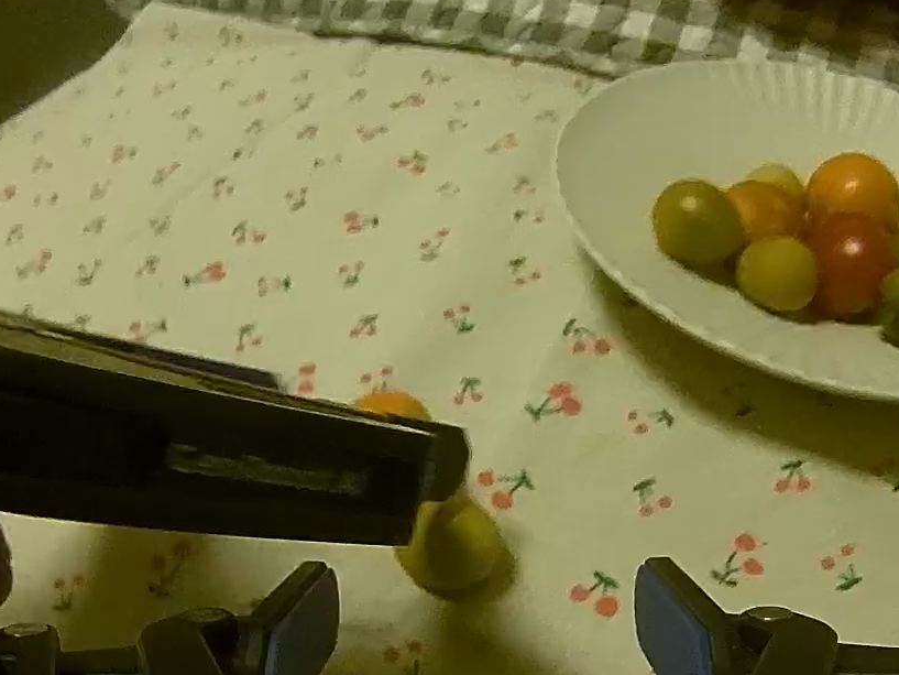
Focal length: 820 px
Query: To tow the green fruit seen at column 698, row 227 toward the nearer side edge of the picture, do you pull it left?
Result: no
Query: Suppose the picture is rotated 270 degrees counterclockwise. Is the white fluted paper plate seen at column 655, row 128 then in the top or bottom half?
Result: bottom
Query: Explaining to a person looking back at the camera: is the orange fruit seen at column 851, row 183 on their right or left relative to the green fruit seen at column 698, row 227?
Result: left
